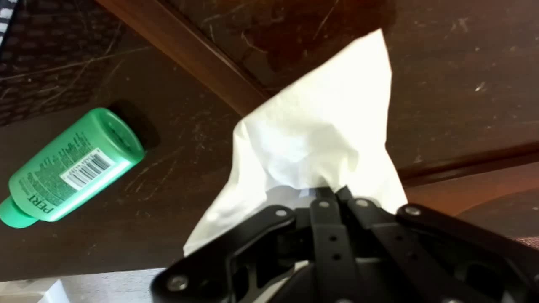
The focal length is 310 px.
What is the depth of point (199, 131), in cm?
18.7
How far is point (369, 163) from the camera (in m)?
0.14
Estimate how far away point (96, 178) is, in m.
0.18
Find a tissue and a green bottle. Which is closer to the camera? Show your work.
Tissue: pixel (320, 130), depth ≈ 13.6 cm
Green bottle: pixel (73, 168), depth ≈ 17.3 cm
Comparison: 13.6 < 17.3
Closer to the camera: tissue
